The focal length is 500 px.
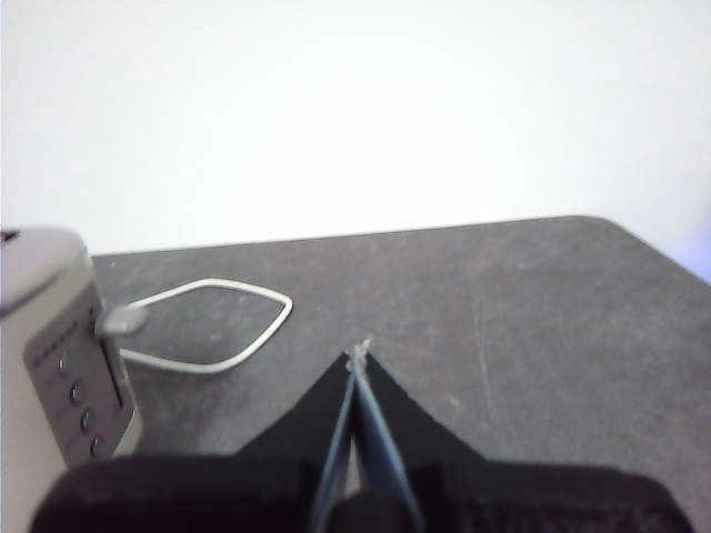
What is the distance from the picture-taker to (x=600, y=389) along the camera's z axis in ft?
1.398

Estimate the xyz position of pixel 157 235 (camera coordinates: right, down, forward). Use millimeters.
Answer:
(-320, -45, 776)

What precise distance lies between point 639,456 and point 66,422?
14.72 inches

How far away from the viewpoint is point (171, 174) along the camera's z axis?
736 mm

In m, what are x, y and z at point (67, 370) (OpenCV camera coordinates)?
(-0.168, 0.060, 0.284)

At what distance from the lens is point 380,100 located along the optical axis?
704 millimetres

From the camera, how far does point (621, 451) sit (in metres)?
0.364

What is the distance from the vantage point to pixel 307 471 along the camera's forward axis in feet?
0.209

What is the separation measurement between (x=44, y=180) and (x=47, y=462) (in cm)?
59.4

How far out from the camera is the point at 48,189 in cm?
73.6

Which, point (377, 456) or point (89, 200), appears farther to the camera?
point (89, 200)

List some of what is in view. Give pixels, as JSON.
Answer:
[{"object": "white cable", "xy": [211, 368]}]

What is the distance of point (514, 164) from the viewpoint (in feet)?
2.469

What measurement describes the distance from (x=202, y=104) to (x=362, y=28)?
9.50 inches

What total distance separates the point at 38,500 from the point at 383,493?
0.269 m

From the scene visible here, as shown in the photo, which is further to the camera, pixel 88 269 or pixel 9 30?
pixel 9 30

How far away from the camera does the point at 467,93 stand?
2.309ft

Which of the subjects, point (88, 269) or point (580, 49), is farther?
point (580, 49)
